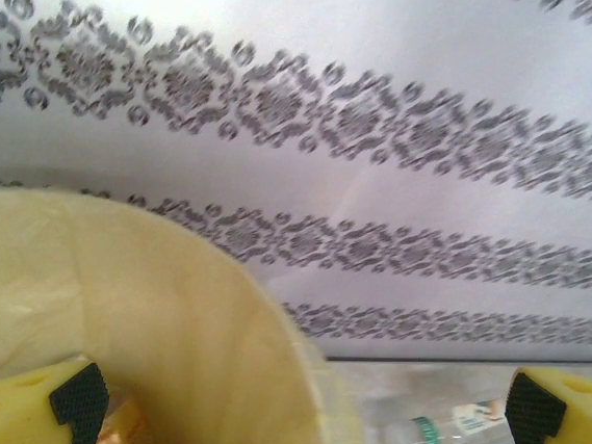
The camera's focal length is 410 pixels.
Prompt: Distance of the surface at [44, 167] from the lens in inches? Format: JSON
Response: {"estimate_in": 11.6}

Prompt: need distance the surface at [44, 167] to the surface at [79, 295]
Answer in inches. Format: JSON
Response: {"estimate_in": 3.8}

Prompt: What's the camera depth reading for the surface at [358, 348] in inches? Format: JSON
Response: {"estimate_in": 21.5}

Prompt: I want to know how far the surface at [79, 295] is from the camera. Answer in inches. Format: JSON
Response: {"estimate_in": 10.7}

